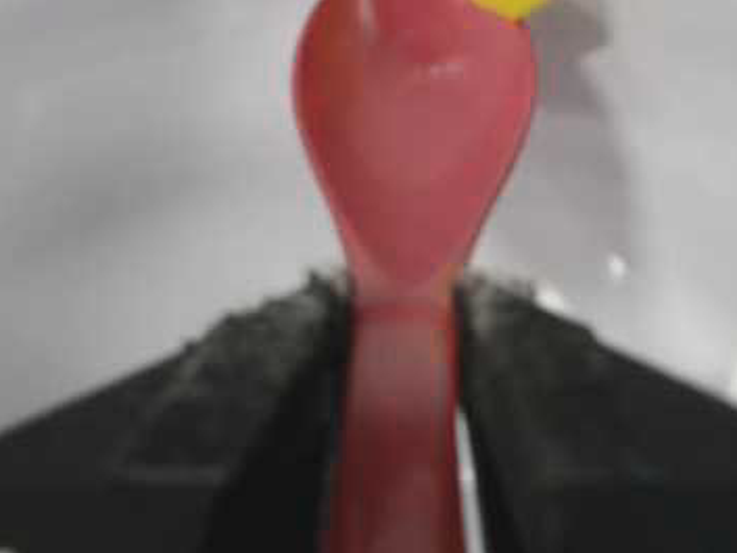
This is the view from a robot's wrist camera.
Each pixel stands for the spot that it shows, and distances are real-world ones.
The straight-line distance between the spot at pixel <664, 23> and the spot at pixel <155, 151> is 91 millimetres.
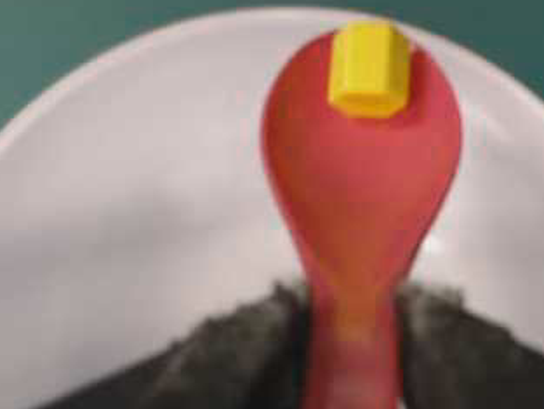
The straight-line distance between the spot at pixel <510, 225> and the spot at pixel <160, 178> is 85 millimetres.
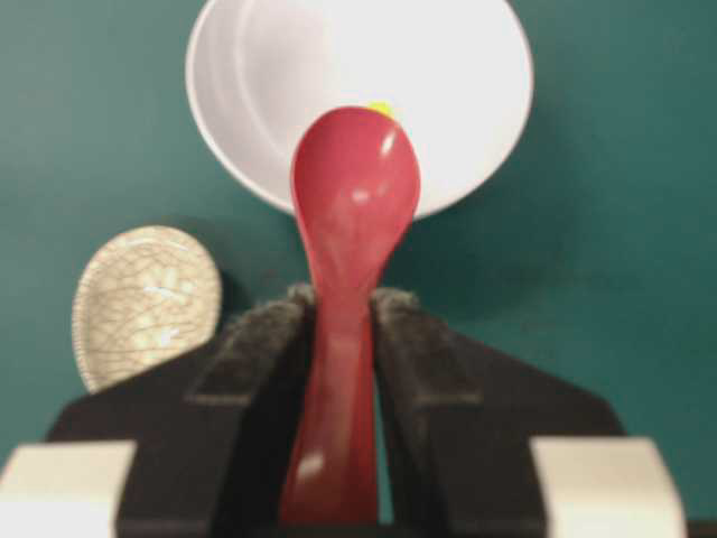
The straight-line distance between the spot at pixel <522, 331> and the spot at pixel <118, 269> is 196 millimetres.
